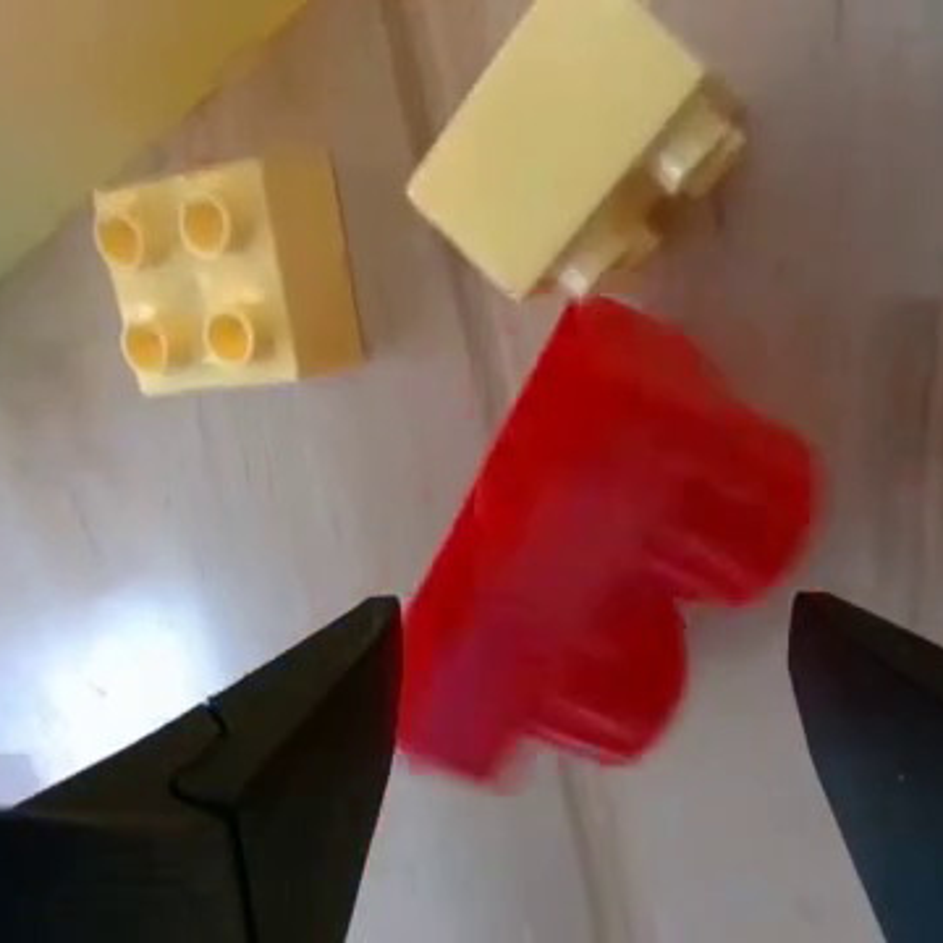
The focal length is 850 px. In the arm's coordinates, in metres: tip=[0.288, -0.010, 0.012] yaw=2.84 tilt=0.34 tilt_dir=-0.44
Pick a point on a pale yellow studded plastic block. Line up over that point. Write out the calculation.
Pale yellow studded plastic block: pixel (221, 247)
Going straight down, the gripper lands at: (601, 627)
Offset right in the picture ≈ -0.058 m
Offset up in the picture ≈ 0.047 m
Picture right, in the arm's axes = (cos(yaw), sin(yaw)) = (cos(2.84), sin(2.84)) = (-0.955, 0.297)
Picture up, in the arm's axes = (-sin(yaw), cos(yaw)) = (-0.297, -0.955)
Move = offset right × picture right + offset up × picture up = -0.058 × (-0.955, 0.297) + 0.047 × (-0.297, -0.955) = (0.041, -0.062) m
Target = tip + move = (0.288, -0.010) + (0.041, -0.062) = (0.329, -0.072) m
Distance to move = √(0.041² + (-0.062)²) = 0.074 m
Lined up before the move (within 0.02 m)? 0.074 ≥ 0.02, so no
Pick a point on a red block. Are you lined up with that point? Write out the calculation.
Red block: pixel (635, 512)
Going straight down, the gripper lands at: (601, 627)
Offset right in the picture ≈ 0.004 m
Offset up in the picture ≈ 0.016 m
Picture right, in the arm's axes = (cos(yaw), sin(yaw)) = (cos(2.84), sin(2.84)) = (-0.955, 0.297)
Picture up, in the arm's axes = (-sin(yaw), cos(yaw)) = (-0.297, -0.955)
Move = offset right × picture right + offset up × picture up = 0.004 × (-0.955, 0.297) + 0.016 × (-0.297, -0.955) = (-0.009, -0.014) m
Target = tip + move = (0.288, -0.010) + (-0.009, -0.014) = (0.279, -0.024) m
Distance to move = √((-0.009)² + (-0.014)²) = 0.017 m
Lined up (within 0.02 m)? 0.017 < 0.02, so yes
